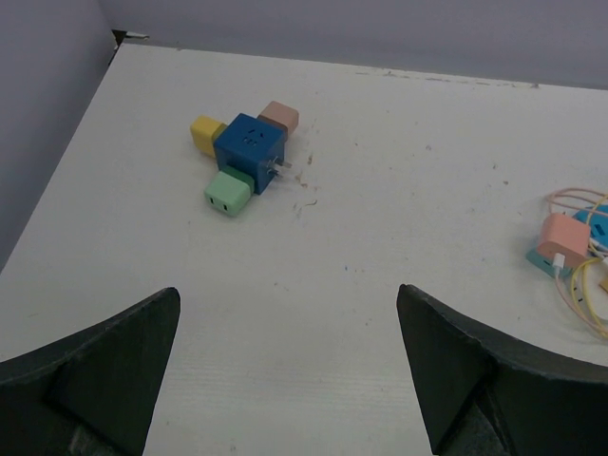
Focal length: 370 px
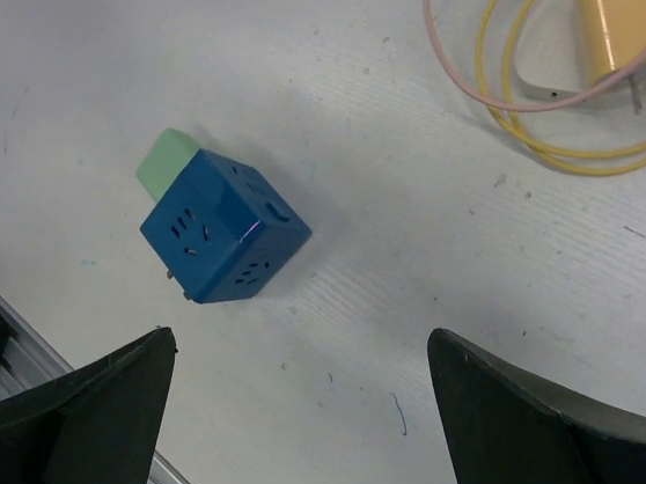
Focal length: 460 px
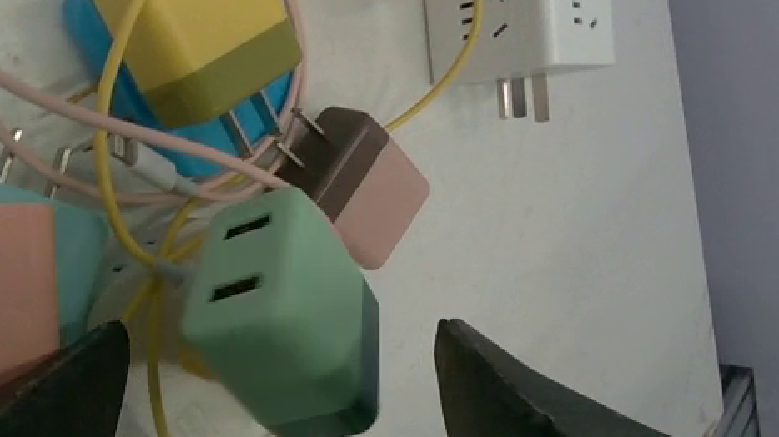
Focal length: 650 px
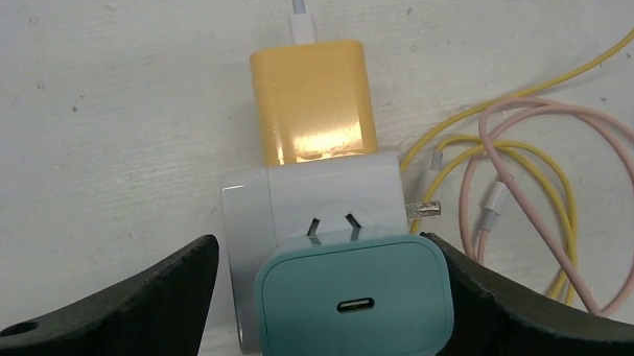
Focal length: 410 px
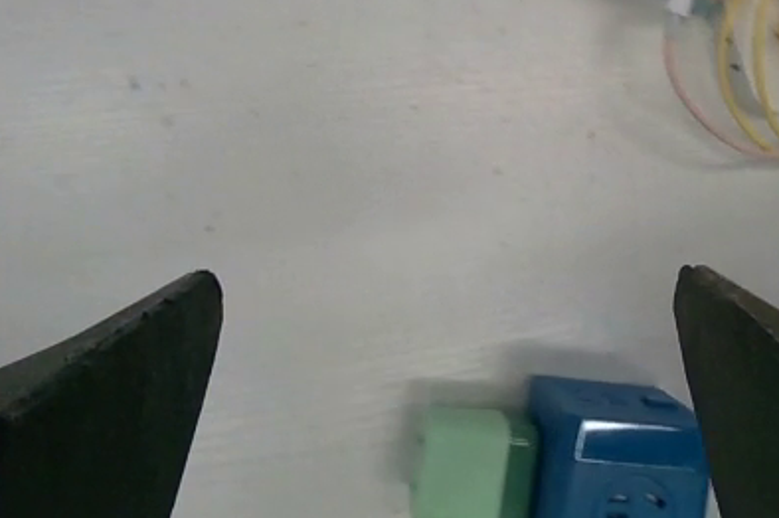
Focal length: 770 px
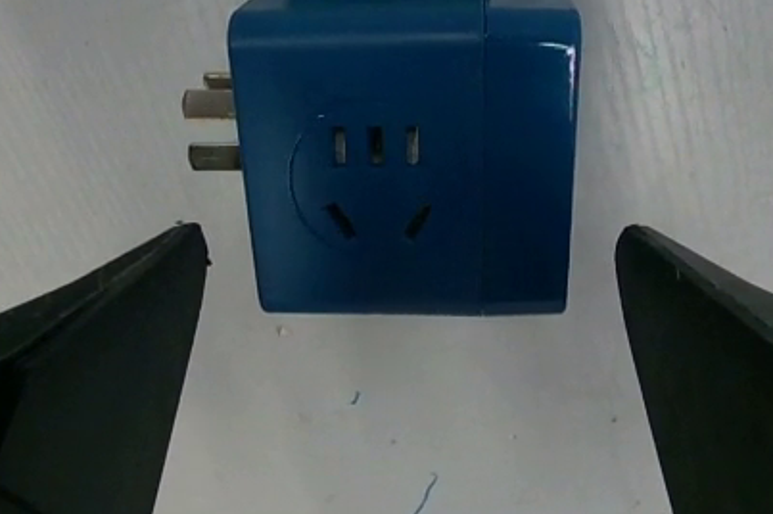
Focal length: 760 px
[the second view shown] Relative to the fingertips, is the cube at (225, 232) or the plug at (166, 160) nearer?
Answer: the cube
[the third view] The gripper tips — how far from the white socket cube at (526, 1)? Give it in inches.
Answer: approximately 6.8 in
